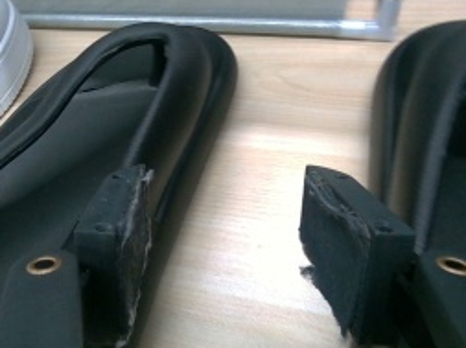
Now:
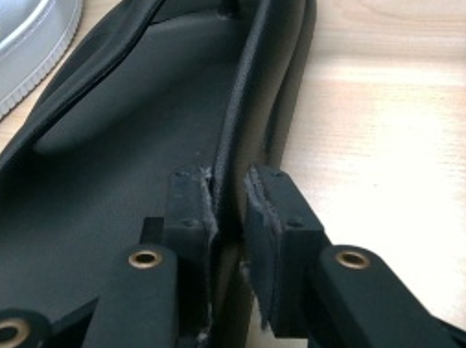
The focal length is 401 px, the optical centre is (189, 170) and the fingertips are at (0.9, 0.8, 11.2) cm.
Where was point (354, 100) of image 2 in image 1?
[256, 166]
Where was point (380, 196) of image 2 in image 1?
[263, 256]
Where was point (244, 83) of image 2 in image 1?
[139, 146]
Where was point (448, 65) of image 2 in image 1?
[338, 136]
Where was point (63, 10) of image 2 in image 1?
[10, 68]
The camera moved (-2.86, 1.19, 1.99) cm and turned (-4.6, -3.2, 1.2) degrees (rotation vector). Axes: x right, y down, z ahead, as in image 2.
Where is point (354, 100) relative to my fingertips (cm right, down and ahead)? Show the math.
In image 1: (256, 166)
Lens distortion: small
With the camera's turn undone = (256, 166) rotated by (4.6, 3.2, -1.2) degrees = (279, 132)
Parallax in x = 279 - 354 = -75 px
Pixels from centre = 279 - 189 = 90 px
Depth = (focal length * move right - pixels from centre * move ahead) / parallax = (401 * (-2.86) - 90 * 1.99) / (-75) = (-1146.86 - 179.1) / (-75) = -1325.96 / (-75) = 17.7 cm
Right of the camera = (x - centre x) * depth / focal length = (354 - 189) * 17.7 / 401 = 7.3 cm
Down from the camera = (y - centre y) * depth / focal length = (100 - 170) * 17.7 / 401 = -3.1 cm
From the fingertips = (right, down, depth) - fingertips = (7.3, -3.1, 17.7) - (0.9, 0.8, 11.2) = (6.4, -3.9, 6.5) cm
Between the fingers? no
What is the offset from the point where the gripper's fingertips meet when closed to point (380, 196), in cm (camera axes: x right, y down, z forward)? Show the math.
In image 1: (263, 256)
Lens distortion: small
With the camera's turn undone = (263, 256) rotated by (4.6, 3.2, -1.2) degrees = (287, 222)
Parallax in x = 287 - 380 = -93 px
Pixels from centre = 287 - 189 = 98 px
Depth = (focal length * move right - pixels from centre * move ahead) / parallax = (401 * (-2.86) - 98 * 1.99) / (-93) = (-1146.86 - 195.02) / (-93) = -1341.88 / (-93) = 14.4 cm
Right of the camera = (x - centre x) * depth / focal length = (380 - 189) * 14.4 / 401 = 6.9 cm
Down from the camera = (y - centre y) * depth / focal length = (196 - 170) * 14.4 / 401 = 0.9 cm
From the fingertips = (right, down, depth) - fingertips = (6.9, 0.9, 14.4) - (0.9, 0.8, 11.2) = (6.0, 0.1, 3.2) cm
Between the fingers? no
